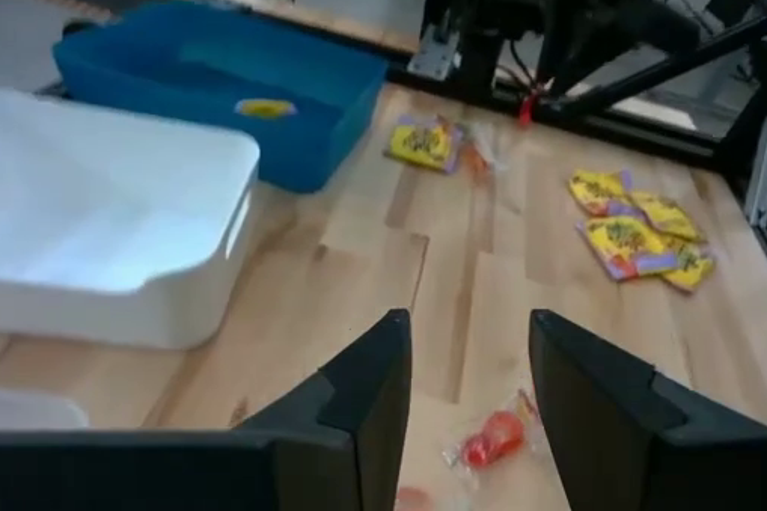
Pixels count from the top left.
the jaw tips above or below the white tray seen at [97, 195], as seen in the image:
below
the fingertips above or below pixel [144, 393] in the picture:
above
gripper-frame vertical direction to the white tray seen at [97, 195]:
down
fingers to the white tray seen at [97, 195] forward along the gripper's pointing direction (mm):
262
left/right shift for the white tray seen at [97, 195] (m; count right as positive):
-0.263
